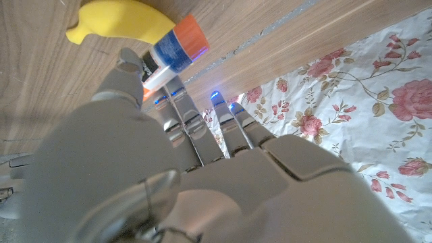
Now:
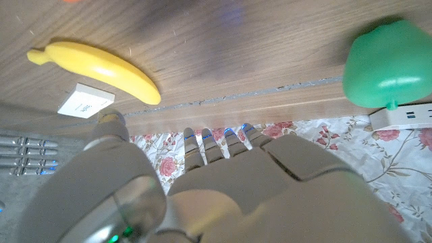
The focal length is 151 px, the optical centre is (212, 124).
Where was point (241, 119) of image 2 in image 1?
[277, 67]
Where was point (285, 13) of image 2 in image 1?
out of view
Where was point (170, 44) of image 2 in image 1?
out of view
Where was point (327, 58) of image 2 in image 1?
out of view
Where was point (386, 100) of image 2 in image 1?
out of view
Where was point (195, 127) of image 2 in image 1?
[227, 96]
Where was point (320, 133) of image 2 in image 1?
[389, 46]
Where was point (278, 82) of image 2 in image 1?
out of view
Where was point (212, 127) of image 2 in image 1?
[245, 90]
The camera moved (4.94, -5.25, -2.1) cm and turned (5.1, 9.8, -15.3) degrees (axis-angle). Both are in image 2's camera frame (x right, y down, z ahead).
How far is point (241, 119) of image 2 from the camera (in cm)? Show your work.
Same point in image 1: (277, 67)
Lens distortion: small, but non-square pixels can throw off triangulation
Depth by eye: about 48.2 cm
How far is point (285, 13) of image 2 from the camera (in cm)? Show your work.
Same point in image 1: out of view, so can't triangulate
Depth by eye: about 14.3 cm
